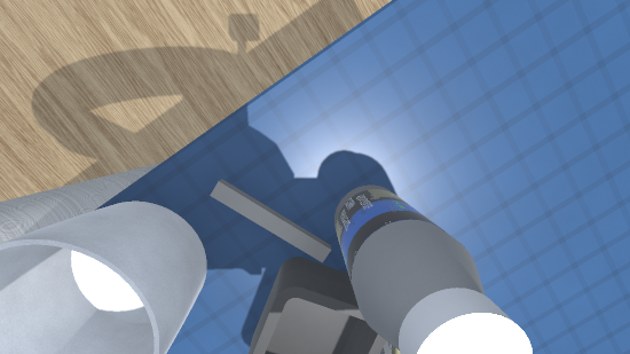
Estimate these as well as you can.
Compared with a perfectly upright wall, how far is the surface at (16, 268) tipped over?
~1°
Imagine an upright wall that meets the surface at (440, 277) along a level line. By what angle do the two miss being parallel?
~19°
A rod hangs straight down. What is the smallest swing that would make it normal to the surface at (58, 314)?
~88°
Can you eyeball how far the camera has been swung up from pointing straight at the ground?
~8°
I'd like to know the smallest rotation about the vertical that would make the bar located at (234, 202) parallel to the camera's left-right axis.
~33°
